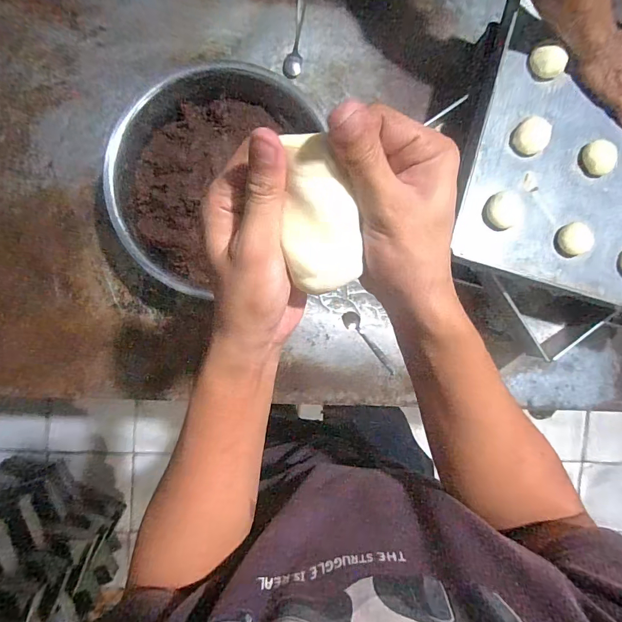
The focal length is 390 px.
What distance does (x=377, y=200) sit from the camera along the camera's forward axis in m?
0.22

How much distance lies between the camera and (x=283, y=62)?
715 millimetres

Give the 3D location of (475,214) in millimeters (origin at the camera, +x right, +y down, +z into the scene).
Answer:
(264, -154, 633)

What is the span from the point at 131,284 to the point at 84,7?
481mm

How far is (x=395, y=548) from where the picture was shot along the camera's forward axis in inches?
11.17

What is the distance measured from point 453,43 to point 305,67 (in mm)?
283

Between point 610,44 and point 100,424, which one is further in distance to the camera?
point 100,424

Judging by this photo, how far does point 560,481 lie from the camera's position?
12.30 inches

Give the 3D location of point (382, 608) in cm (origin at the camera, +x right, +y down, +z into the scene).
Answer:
(4.4, 18.3, 23.3)

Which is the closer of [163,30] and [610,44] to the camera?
[610,44]

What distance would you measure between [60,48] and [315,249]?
73.7 centimetres

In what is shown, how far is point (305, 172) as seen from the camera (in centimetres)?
21.4

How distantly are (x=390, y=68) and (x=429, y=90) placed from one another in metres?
0.09

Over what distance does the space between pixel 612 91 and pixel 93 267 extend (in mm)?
917

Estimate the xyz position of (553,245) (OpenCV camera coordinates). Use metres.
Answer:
(0.394, -0.105, 0.641)

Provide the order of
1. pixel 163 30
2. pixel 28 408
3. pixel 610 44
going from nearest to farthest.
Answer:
pixel 610 44 → pixel 163 30 → pixel 28 408

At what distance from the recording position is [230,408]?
282 mm

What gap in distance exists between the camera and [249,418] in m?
0.29

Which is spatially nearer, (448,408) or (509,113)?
(448,408)

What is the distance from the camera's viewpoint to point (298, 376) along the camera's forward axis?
2.346 feet

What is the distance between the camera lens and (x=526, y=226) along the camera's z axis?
2.073ft

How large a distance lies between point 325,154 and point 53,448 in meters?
1.63

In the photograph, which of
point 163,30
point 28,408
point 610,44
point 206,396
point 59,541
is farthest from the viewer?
point 28,408
